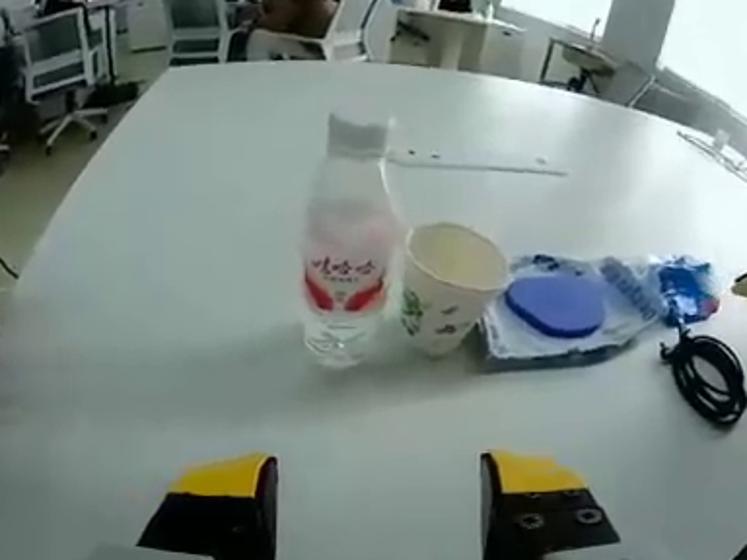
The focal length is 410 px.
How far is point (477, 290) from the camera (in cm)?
24.8
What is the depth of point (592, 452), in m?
0.250
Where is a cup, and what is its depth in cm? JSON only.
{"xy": [442, 315], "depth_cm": 26.9}
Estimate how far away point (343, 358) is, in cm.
27.8
